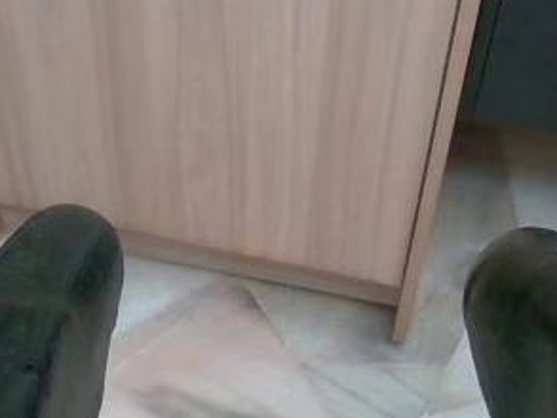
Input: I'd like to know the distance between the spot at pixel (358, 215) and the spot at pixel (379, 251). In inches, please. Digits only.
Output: 2.1
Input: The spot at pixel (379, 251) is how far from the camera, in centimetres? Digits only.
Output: 85.0
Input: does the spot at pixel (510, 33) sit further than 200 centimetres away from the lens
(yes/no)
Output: No
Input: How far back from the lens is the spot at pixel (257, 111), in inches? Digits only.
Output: 30.7
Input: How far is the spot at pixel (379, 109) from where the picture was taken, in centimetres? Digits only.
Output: 74.6
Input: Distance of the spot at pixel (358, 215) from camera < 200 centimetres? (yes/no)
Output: Yes
